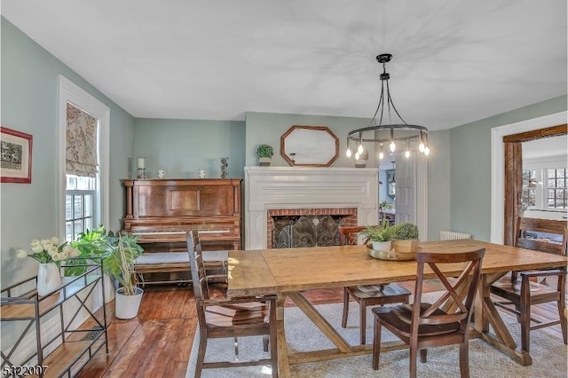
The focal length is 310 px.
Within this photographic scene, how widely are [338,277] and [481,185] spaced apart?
13.6 ft

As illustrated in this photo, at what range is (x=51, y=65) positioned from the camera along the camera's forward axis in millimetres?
2627

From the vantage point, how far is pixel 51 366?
2.22 meters

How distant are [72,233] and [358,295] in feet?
9.29

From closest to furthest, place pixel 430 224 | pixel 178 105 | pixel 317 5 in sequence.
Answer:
pixel 317 5 < pixel 178 105 < pixel 430 224

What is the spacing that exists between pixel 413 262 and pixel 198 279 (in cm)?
154

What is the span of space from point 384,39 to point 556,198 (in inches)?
292

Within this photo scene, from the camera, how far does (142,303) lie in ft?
11.9

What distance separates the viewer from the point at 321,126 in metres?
4.81

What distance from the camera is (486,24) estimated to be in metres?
2.13

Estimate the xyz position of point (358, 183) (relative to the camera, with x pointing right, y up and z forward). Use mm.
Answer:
(1161, 89, 4844)

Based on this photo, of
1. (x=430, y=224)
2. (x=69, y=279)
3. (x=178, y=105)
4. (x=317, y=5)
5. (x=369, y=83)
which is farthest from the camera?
(x=430, y=224)

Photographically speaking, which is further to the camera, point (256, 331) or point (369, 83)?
point (369, 83)

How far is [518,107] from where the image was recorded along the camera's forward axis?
4.25 metres

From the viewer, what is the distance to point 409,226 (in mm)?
2430

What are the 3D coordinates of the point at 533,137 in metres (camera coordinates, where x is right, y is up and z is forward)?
(3.28, 0.68, 4.11)

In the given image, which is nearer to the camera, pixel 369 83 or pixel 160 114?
pixel 369 83

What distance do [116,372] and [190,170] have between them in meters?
3.23

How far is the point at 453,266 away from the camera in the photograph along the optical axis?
219 centimetres

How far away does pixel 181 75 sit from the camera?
122 inches

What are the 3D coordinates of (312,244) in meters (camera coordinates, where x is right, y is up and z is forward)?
(0.45, -0.86, 4.85)

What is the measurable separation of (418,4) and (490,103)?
285 centimetres

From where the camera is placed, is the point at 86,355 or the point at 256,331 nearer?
the point at 256,331
